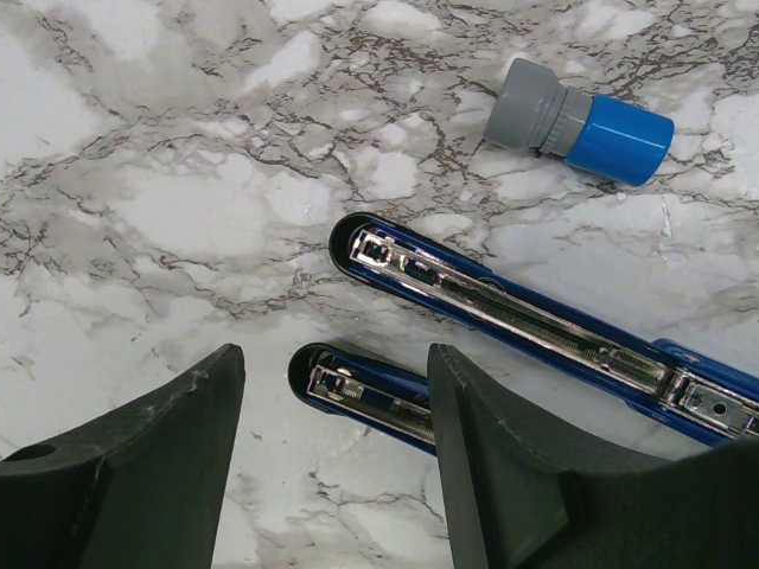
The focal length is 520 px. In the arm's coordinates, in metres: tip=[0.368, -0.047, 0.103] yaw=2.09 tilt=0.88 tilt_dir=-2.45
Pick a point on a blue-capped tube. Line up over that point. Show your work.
Blue-capped tube: pixel (579, 123)
Where the gripper would land: (382, 330)
Error right in the image ~ 0.078 m
Error up in the image ~ 0.080 m
Image right, in the arm's axes = (cos(yaw), sin(yaw)) = (cos(2.09), sin(2.09)) = (-0.496, 0.868)
Image up, in the arm's axes = (-sin(yaw), cos(yaw)) = (-0.868, -0.496)
Move = error right * image right + error up * image up = 0.078 * (-0.496, 0.868) + 0.080 * (-0.868, -0.496) = (-0.108, 0.028) m
Target = tip + move = (0.368, -0.047) + (-0.108, 0.028) = (0.260, -0.019) m
Distance to move = sqrt((-0.108)**2 + 0.028**2) = 0.112 m
Lined up to begin with (within 0.02 m)? 0.112 >= 0.02, so no
